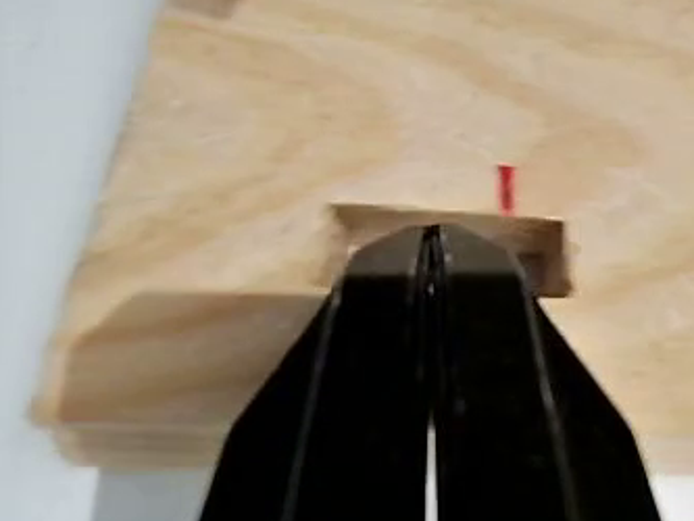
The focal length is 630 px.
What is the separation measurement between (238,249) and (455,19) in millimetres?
70

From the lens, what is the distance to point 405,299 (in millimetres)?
78

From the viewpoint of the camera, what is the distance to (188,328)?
0.11 metres

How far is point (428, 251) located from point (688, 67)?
88mm

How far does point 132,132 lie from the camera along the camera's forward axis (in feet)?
0.42

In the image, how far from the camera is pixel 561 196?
0.388ft

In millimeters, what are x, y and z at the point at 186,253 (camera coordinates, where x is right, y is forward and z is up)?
(-28, 117, 2)

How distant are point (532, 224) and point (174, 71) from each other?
0.259ft

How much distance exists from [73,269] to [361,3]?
0.08 metres

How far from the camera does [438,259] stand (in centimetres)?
8.6

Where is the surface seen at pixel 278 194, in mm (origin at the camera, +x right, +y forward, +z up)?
(-13, 121, 13)

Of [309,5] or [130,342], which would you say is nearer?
[130,342]

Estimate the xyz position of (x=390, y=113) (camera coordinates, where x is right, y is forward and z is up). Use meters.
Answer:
(0.009, 0.128, 0.030)

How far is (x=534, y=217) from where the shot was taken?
117 mm

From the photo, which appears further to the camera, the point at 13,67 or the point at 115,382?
the point at 13,67

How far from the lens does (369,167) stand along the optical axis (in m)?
0.12

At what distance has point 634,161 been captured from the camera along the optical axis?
12.2 cm

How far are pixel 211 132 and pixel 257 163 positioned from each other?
0.45 inches

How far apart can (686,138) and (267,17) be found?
3.70 inches

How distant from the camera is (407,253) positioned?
88mm
